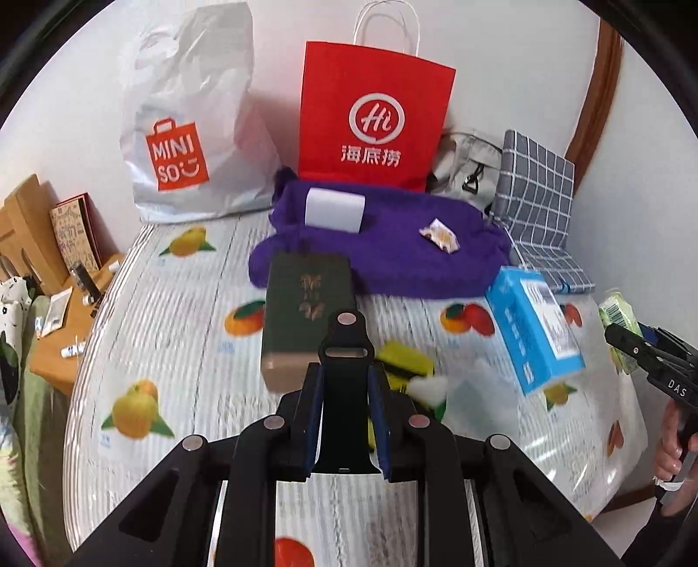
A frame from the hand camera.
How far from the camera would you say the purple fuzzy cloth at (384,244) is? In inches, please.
15 in.
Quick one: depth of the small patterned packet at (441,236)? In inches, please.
16 in from the camera.
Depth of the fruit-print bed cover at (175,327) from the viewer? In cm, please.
25 cm from the camera.
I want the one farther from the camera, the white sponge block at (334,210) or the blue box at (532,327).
The white sponge block, I'd say.
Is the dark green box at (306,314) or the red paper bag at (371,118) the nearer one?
the dark green box
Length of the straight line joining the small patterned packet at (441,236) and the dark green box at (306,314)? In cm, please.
I get 28 cm.
